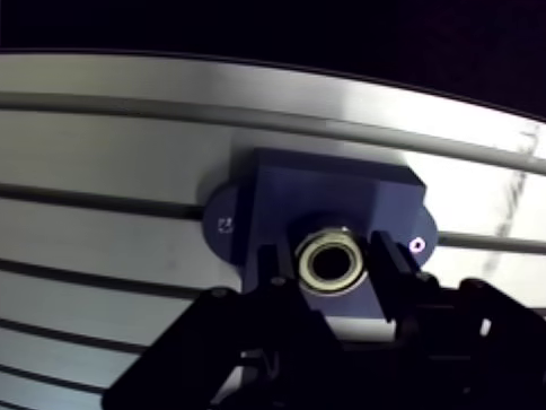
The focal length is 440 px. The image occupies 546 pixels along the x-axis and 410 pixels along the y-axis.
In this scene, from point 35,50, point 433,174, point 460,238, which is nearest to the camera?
point 35,50

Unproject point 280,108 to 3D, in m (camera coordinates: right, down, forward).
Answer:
(0.003, -0.043, 0.190)

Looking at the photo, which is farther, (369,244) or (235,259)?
(235,259)

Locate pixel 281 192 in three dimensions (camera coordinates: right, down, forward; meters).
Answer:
(0.004, -0.005, 0.181)

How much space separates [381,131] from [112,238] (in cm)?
14.6

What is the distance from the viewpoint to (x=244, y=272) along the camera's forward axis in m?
0.20

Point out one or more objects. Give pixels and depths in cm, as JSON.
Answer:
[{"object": "blue housing", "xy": [333, 199], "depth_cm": 18.3}, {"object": "bearing", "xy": [331, 263], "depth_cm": 18.4}]

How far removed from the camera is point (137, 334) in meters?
0.24

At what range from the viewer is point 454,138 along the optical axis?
0.649ft

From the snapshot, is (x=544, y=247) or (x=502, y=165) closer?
(x=502, y=165)

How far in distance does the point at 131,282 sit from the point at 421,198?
6.32 inches

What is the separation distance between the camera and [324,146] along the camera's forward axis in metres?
0.20

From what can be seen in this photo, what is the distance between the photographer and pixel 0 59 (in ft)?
0.56

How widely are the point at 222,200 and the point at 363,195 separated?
0.06 metres

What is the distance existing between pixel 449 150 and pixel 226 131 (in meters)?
0.11

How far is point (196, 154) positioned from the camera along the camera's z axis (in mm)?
198

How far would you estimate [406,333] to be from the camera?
120 mm

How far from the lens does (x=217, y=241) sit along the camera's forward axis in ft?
0.68
